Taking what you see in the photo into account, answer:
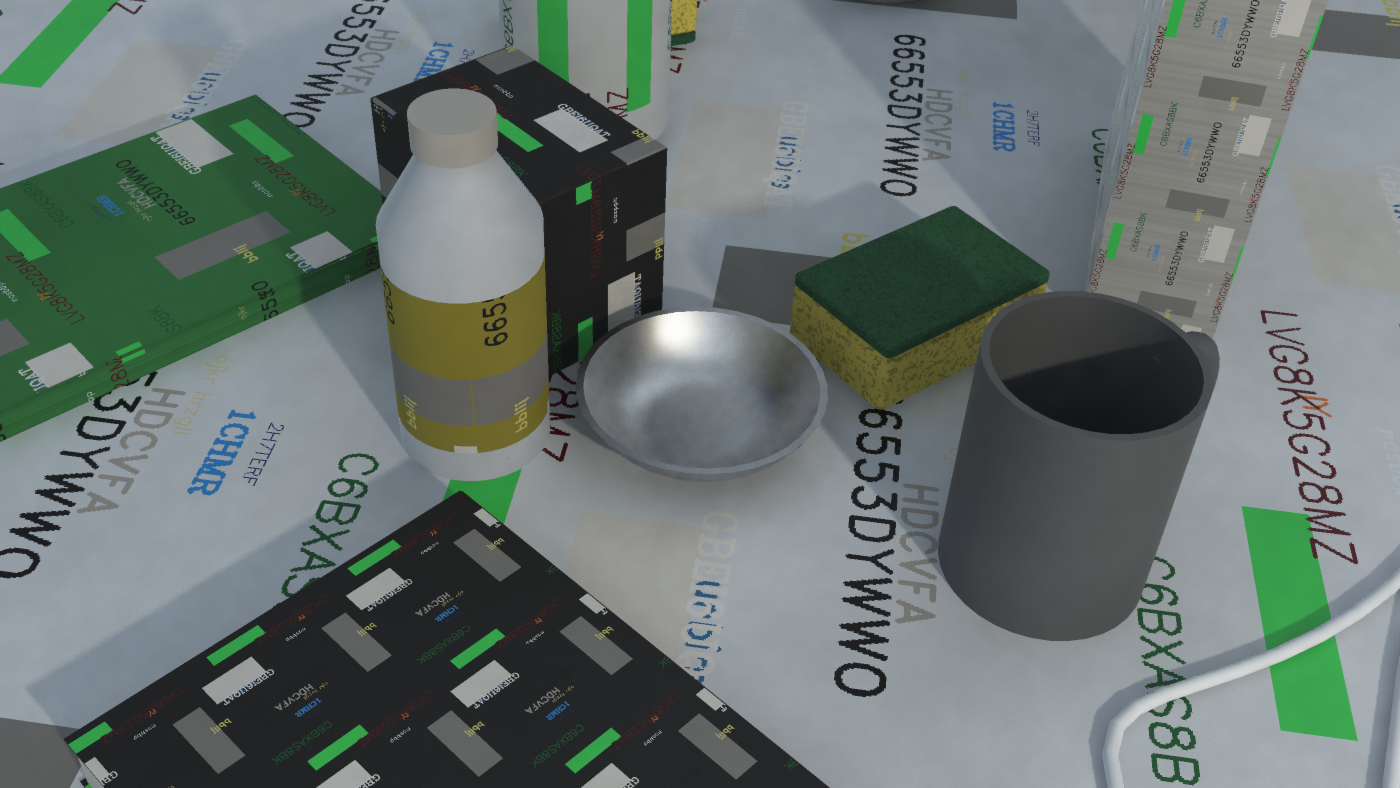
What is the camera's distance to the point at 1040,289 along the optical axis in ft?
2.162

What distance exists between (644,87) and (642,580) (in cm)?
28.4

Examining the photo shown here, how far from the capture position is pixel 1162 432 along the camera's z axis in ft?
1.599

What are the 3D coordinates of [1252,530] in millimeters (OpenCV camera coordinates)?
(214, 53, 595)

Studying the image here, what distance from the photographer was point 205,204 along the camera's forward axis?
70.2cm

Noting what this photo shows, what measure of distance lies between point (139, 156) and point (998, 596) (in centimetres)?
45.4

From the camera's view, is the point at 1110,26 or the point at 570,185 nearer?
the point at 570,185

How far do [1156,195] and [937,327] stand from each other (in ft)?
0.353

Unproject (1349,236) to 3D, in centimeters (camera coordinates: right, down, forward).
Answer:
(31.5, -7.6, 74.6)

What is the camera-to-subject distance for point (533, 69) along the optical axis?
0.657 meters

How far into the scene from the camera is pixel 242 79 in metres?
0.812

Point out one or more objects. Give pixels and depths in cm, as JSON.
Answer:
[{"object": "mug", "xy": [1061, 490], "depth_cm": 50.2}, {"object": "sponge", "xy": [910, 303], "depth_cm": 63.6}]

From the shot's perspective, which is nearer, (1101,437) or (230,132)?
(1101,437)

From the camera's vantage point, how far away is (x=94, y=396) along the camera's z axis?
24.50 inches

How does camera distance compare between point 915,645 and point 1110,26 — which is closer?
point 915,645

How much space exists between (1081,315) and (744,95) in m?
0.326

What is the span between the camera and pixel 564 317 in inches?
24.79

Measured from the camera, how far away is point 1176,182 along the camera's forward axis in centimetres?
62.9
